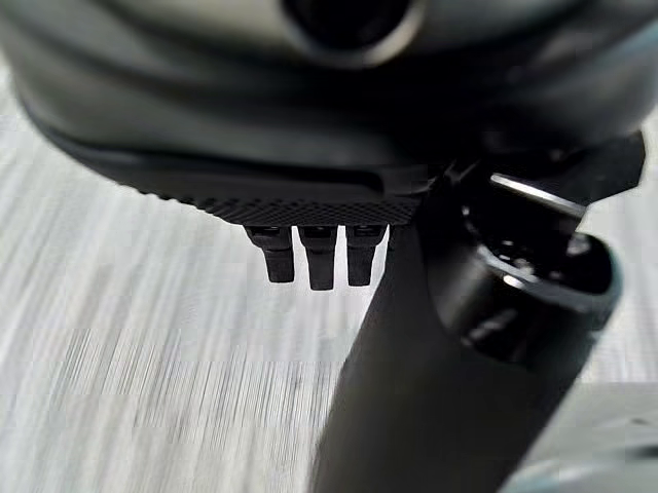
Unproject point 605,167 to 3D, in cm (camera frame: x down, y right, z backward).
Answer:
(-1.8, 5.2, -6.2)

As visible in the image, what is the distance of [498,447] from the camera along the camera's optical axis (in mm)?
69

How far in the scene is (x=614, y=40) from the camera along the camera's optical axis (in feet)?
0.138

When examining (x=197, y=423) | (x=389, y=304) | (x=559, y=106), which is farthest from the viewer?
(x=197, y=423)

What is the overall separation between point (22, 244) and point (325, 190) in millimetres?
825

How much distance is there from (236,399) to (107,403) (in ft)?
0.716

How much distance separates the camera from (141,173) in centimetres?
5.9

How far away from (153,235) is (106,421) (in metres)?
0.325

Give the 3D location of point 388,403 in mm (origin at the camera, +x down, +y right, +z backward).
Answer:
(39, 12, -83)

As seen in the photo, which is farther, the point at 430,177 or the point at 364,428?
the point at 364,428

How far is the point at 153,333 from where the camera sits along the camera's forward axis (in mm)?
550

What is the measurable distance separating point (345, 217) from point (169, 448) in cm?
59.8

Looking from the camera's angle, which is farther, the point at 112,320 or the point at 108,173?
the point at 112,320

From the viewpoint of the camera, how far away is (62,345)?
0.550 meters

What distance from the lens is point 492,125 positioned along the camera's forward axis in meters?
0.054

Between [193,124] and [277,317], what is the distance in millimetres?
526

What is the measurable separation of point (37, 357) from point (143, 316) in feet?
0.657

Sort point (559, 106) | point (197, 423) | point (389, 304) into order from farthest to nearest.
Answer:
point (197, 423) → point (389, 304) → point (559, 106)

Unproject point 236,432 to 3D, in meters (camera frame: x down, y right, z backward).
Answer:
(0.284, -0.174, -0.508)

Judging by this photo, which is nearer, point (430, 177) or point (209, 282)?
point (430, 177)

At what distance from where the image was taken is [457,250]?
2.43 inches

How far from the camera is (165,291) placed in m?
0.568

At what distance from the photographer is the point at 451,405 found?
0.231 feet
